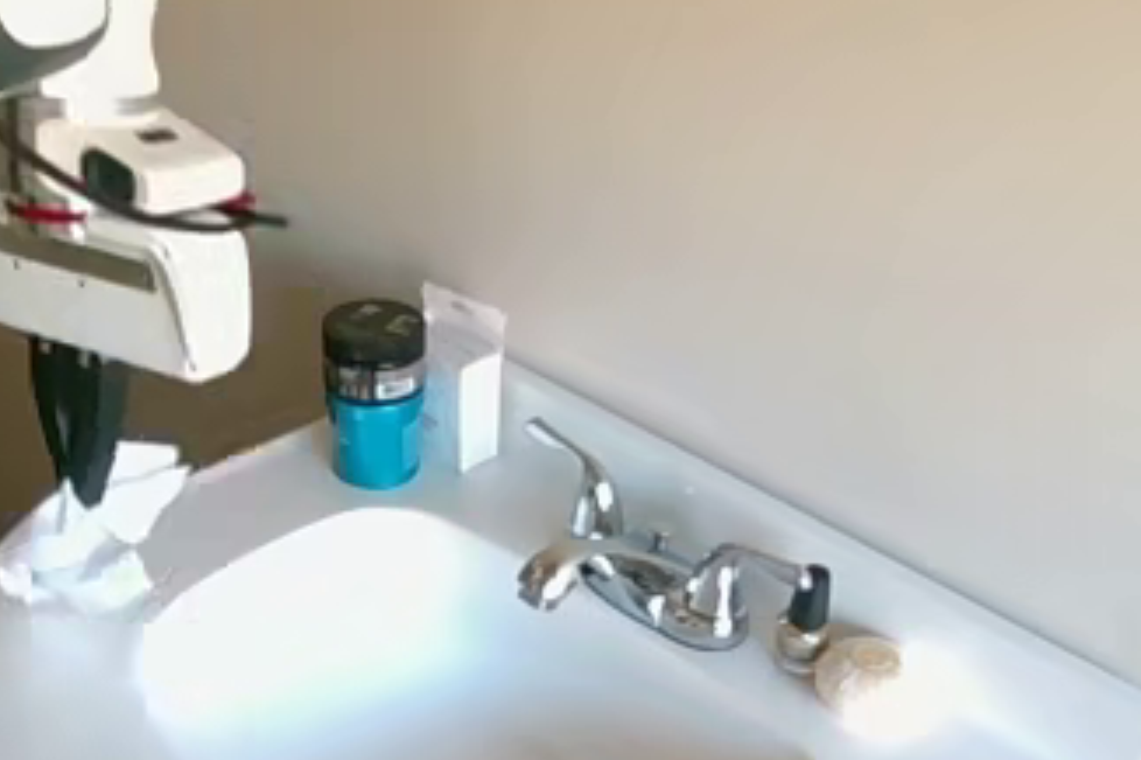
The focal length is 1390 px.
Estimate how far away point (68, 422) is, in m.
0.721
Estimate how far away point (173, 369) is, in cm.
65.9
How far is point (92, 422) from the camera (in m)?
0.712
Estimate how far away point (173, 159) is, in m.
0.639
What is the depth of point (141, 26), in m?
0.639
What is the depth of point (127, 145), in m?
0.636
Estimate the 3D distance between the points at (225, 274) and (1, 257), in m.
0.133
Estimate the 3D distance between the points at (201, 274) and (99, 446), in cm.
13.6
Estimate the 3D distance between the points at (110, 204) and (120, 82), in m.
0.059
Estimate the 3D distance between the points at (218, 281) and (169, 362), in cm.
4.6
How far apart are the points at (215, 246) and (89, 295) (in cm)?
7.5
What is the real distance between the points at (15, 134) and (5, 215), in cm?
6.7
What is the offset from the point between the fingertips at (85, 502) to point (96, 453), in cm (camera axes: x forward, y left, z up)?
-2.5, -1.3, 2.5
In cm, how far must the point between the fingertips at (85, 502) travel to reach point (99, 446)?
4.1
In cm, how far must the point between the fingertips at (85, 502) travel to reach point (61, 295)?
12.1
